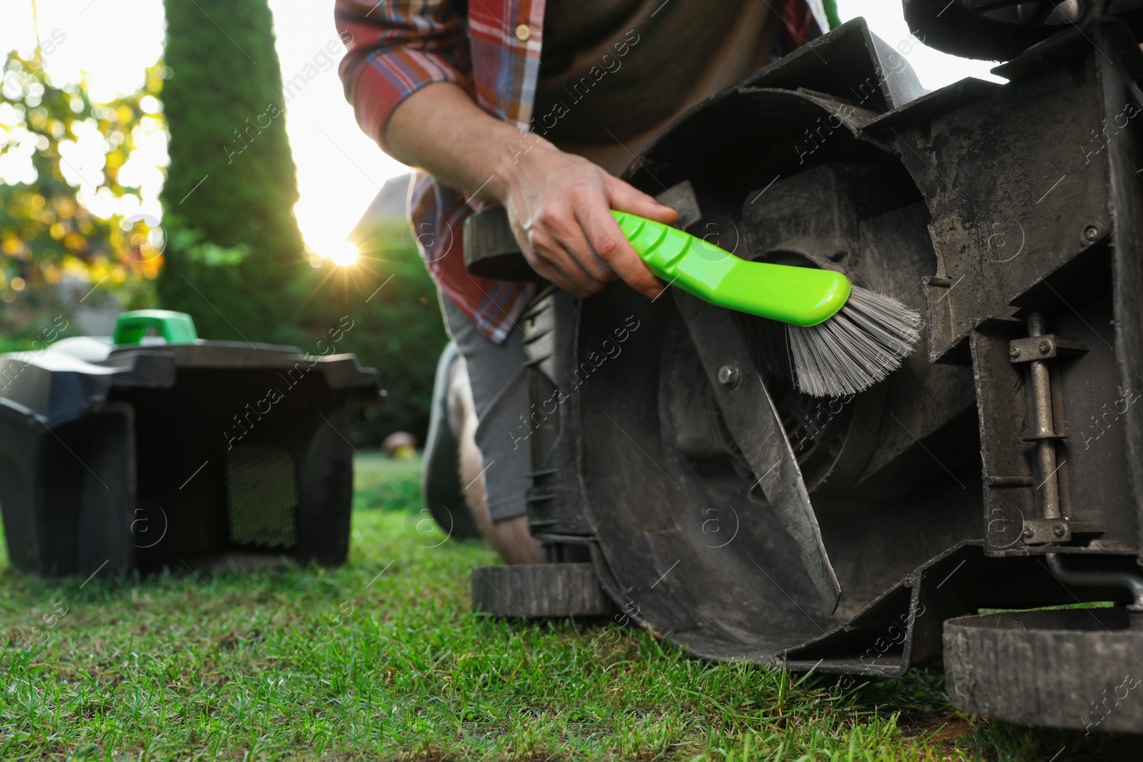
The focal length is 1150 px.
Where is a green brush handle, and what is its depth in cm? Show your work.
Pixel: (735, 274)
Edge pixels: (611, 213), (838, 308)
Apparent span = sqrt((838 - 611)^2 + (308 - 213)^2) = 246 px
Real span ≈ 18.7 cm
Distance = focal length * real span / apparent span = 1150 * 18.7 / 246 = 87.4 cm
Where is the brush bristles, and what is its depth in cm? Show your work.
Pixel: (854, 345)
Edge pixels: (794, 376), (916, 312)
Apparent span = sqrt((916 - 794)^2 + (376 - 312)^2) = 138 px
Real span ≈ 9.9 cm
Distance = focal length * real span / apparent span = 1150 * 9.9 / 138 = 82.5 cm
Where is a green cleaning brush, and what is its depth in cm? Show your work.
Pixel: (792, 298)
Edge pixels: (611, 213), (904, 358)
Apparent span = sqrt((904 - 611)^2 + (358 - 213)^2) = 327 px
Real span ≈ 24.1 cm
Distance = focal length * real span / apparent span = 1150 * 24.1 / 327 = 84.8 cm
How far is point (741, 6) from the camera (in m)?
1.15
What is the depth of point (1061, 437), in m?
0.71
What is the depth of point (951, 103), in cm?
75.5
